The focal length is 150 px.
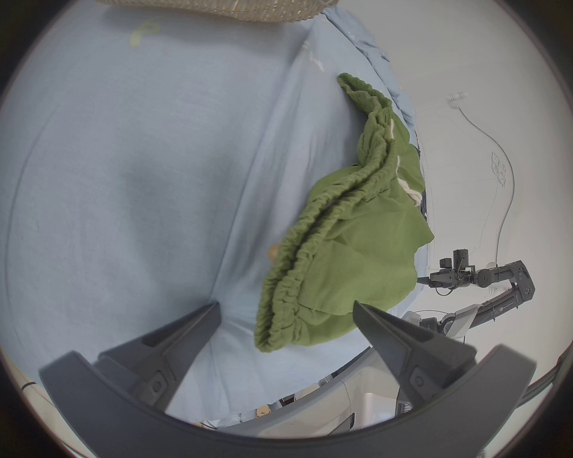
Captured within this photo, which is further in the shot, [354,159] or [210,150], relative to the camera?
[354,159]

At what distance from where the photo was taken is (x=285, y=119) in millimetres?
101

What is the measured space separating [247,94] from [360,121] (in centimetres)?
17.0

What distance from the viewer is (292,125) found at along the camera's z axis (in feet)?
0.348

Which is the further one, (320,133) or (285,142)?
(320,133)

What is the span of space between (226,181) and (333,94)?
0.168 meters

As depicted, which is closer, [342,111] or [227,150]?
[227,150]

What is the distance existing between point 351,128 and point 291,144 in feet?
0.371

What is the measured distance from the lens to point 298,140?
0.361 ft

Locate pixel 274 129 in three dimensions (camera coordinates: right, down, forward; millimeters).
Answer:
(-9, -70, 97)

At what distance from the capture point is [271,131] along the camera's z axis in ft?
0.315

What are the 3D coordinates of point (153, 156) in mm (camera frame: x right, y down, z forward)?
(-70, -39, 61)

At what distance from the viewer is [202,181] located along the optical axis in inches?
3.06

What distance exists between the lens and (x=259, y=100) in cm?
9.0

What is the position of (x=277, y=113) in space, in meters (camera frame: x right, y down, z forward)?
(-0.007, -0.085, 0.097)

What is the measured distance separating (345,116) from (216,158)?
167 mm

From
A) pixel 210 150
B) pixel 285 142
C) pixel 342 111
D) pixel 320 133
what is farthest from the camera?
pixel 342 111

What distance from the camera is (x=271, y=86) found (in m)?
0.093

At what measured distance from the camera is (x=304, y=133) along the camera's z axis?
0.114m

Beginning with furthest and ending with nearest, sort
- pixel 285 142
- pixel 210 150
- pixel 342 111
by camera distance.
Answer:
pixel 342 111
pixel 285 142
pixel 210 150

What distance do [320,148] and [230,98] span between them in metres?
0.082

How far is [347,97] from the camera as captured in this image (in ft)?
0.539

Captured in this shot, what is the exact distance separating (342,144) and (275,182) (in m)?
0.101
